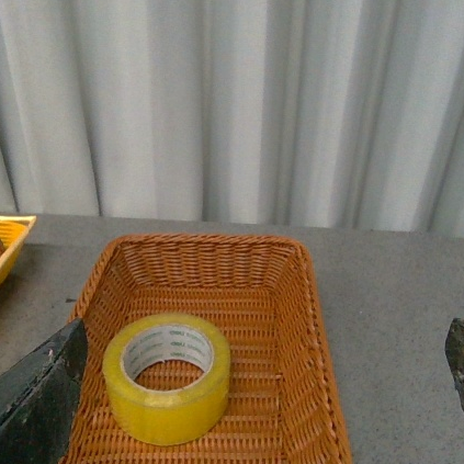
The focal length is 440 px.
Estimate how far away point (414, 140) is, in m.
0.634
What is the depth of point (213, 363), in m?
0.375
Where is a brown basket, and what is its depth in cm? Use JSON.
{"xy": [279, 438], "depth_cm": 37.2}
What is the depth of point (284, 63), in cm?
61.4
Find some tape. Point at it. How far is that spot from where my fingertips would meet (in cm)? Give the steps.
Where the fingertips would meet: at (256, 330), depth: about 10.0 cm
Tape: at (167, 418), depth: about 34.3 cm
Ahead = object depth - fingertip depth = 34.3 - 10.0 = 24.3 cm
Right of the fingertips: about -5.1 cm
Down from the fingertips: about 12.4 cm
Straight-line distance = sqrt(ahead^2 + right^2 + down^2) = sqrt(24.3^2 + (-5.1)^2 + 12.4^2) = 27.8 cm
